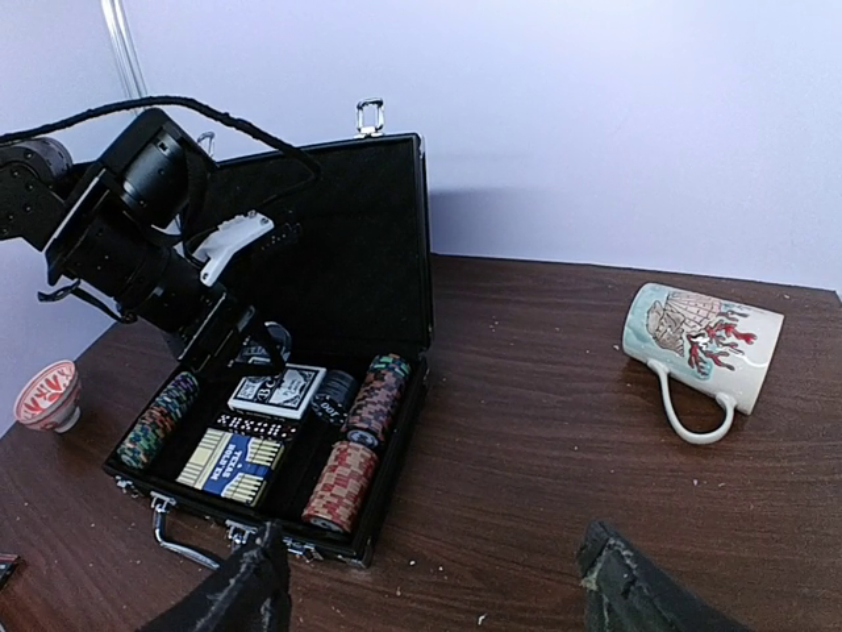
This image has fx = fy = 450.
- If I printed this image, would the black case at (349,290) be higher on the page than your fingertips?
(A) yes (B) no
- A
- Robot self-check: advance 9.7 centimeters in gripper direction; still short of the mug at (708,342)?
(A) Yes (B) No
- A
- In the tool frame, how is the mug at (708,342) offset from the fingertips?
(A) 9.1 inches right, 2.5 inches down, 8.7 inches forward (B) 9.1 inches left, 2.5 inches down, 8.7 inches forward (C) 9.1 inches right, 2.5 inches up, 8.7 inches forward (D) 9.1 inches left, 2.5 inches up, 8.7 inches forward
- A
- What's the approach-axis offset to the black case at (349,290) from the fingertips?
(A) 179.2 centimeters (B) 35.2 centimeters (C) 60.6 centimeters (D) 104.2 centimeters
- B
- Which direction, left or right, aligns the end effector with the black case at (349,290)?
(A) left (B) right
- A
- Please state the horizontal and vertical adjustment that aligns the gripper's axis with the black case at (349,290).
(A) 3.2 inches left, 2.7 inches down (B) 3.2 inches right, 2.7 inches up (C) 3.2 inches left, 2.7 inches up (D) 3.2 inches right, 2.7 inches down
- A
